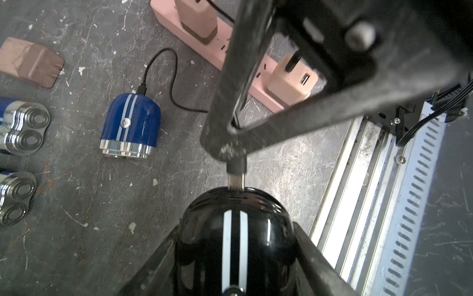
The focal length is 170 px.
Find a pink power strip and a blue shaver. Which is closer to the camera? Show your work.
Pink power strip: at (212, 51), depth ~ 20.3 cm
Blue shaver: at (130, 134), depth ~ 17.4 cm
Compare the depths: 17.4 < 20.3
Answer: blue shaver
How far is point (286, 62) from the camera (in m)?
0.162
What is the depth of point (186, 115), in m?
0.215
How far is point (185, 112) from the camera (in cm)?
21.5
